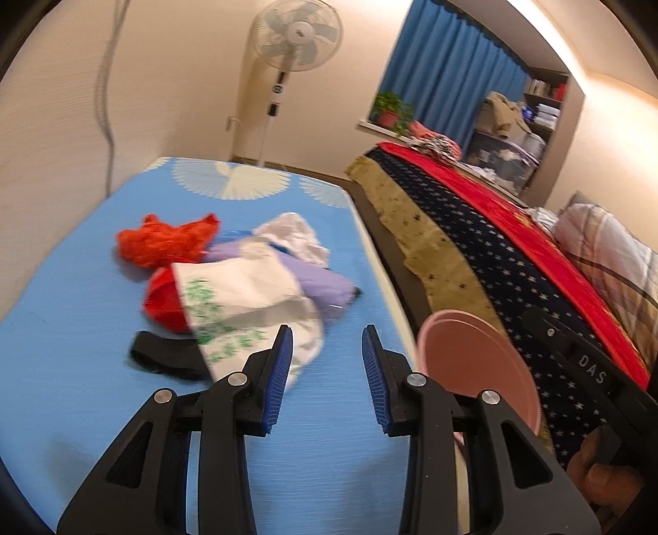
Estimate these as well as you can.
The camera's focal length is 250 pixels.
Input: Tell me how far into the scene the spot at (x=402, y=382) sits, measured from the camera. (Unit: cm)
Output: 7.6 cm.
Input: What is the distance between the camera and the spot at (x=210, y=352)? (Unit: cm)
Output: 16.4 cm.
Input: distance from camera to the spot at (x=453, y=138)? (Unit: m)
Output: 2.093 m.
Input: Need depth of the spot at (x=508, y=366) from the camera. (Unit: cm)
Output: 33.4 cm.
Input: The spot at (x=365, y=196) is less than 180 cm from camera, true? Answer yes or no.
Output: Yes.
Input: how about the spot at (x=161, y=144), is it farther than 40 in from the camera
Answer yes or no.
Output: No.
